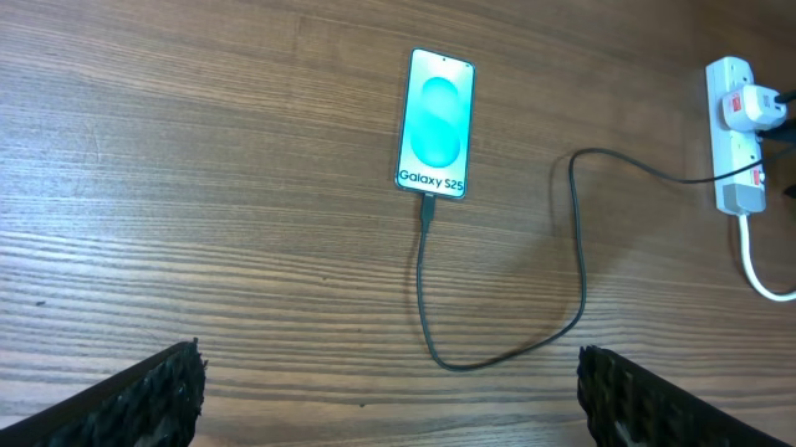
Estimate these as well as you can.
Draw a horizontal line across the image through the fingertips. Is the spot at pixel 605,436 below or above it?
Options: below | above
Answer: below
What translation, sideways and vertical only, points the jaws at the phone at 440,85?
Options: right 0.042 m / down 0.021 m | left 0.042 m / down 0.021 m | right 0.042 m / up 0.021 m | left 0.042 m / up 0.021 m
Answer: right 0.042 m / up 0.021 m
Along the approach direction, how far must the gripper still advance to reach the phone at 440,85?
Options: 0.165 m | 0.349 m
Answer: 0.349 m
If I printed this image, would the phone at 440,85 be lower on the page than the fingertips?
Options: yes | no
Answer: no
